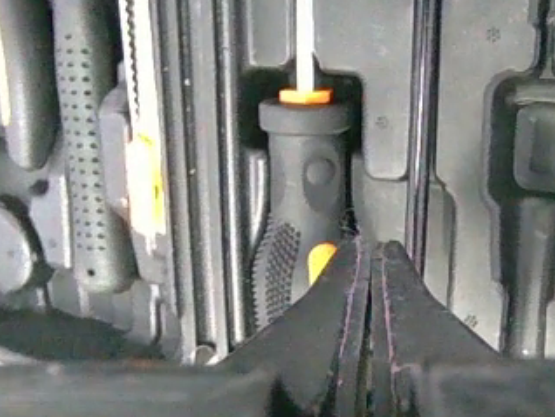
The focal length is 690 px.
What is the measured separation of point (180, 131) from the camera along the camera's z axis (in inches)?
8.06

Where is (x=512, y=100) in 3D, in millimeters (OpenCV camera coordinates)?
(59, -27, 165)

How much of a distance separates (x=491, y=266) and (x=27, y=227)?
0.620ft

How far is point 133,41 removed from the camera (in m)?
0.21

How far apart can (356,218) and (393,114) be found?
0.107 ft

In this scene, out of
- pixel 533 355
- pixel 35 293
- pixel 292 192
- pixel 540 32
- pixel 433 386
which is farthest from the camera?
pixel 35 293

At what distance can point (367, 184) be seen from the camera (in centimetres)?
18.3

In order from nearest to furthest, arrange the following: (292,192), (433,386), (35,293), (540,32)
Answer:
(433,386) < (540,32) < (292,192) < (35,293)

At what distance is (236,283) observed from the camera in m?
0.21

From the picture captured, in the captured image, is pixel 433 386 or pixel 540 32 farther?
pixel 540 32

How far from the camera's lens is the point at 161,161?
0.696 feet

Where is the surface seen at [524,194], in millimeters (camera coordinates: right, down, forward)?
(63, -3, 170)

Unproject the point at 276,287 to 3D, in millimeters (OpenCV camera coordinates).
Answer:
(0, 22, 198)

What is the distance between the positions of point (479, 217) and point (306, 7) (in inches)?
2.78

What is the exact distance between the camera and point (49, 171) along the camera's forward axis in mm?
260

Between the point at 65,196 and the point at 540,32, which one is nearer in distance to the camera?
the point at 540,32

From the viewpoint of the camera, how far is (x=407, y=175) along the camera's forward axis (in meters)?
0.18

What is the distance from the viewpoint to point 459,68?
16.1 centimetres

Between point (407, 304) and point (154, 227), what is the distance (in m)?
0.14

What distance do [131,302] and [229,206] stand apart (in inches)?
3.47

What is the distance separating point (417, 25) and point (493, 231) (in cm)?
5.4

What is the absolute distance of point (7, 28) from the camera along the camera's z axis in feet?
0.80

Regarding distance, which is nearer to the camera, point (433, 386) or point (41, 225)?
point (433, 386)
